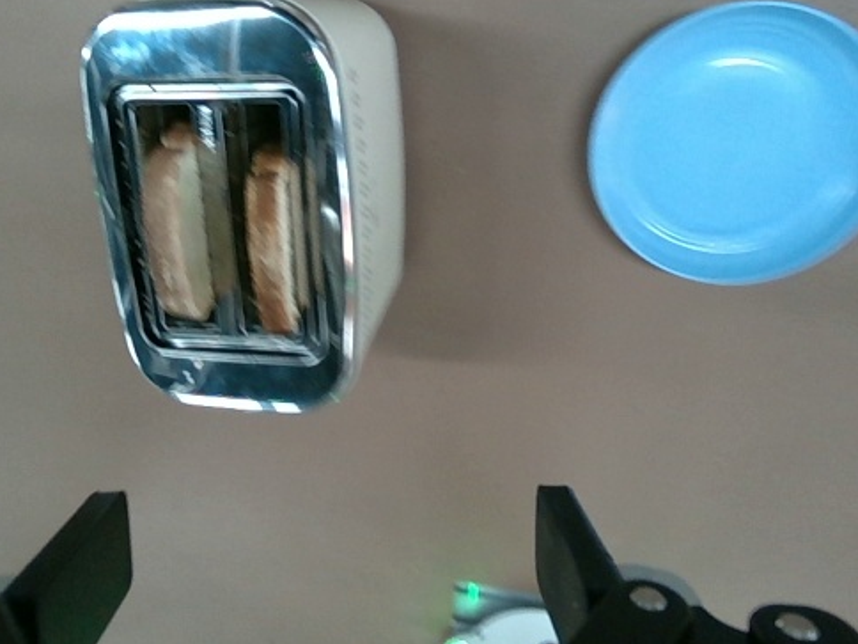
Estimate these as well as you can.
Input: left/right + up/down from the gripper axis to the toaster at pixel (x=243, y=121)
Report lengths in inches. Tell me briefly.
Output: It's 2.6 inches left and 4.3 inches up.
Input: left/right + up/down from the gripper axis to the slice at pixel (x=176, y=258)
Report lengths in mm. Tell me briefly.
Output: Move the gripper 97 millimetres left and 37 millimetres up.
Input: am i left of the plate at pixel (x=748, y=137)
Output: Yes
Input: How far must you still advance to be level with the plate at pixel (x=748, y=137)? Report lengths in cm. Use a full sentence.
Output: The remaining forward travel before the fingers are even with the plate at pixel (x=748, y=137) is 33.3 centimetres.
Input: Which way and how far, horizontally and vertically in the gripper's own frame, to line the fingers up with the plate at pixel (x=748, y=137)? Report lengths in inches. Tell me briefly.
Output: Move 10.7 inches right and 4.3 inches up.
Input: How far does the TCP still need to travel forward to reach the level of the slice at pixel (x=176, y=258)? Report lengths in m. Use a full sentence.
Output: The gripper's remaining advance to be level with the slice at pixel (x=176, y=258) is 0.198 metres.
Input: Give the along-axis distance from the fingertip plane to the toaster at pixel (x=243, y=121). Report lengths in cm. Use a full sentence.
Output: Measured along the approach axis, the fingertips are short of the toaster at pixel (x=243, y=121) by 22.8 centimetres.
